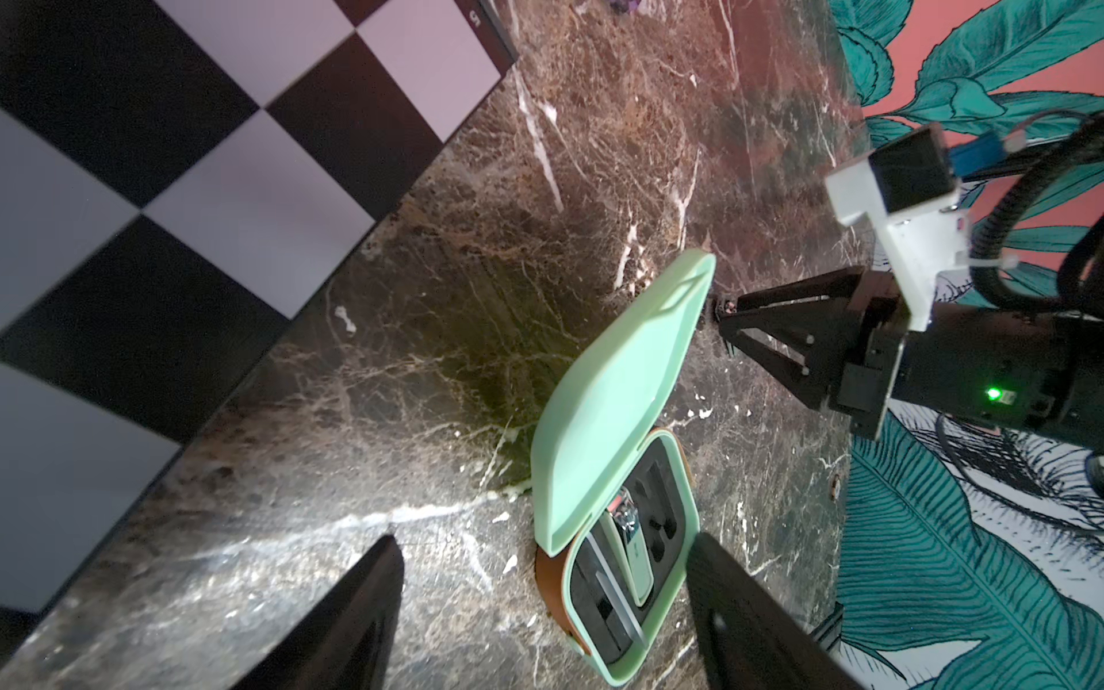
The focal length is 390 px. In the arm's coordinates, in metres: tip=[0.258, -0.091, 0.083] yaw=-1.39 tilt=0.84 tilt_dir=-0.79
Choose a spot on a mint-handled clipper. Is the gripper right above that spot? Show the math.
Mint-handled clipper: pixel (633, 562)
Where the gripper would land: (420, 474)
Error right in the picture ~ 0.114 m
Error up in the picture ~ -0.071 m
Picture right, in the arm's axes = (cos(yaw), sin(yaw)) = (cos(-1.39), sin(-1.39)) = (0.180, -0.984)
Picture up, in the arm's axes = (-sin(yaw), cos(yaw)) = (0.984, 0.180)
Move = error right * picture right + error up * picture up = 0.114 * (0.180, -0.984) + (-0.071) * (0.984, 0.180) = (-0.049, -0.125) m
Target = tip + move = (0.258, -0.091) + (-0.049, -0.125) = (0.209, -0.216) m
Distance to move = sqrt((-0.049)**2 + (-0.125)**2) = 0.134 m
Lined up (within 0.02 m)? 0.134 >= 0.02, so no
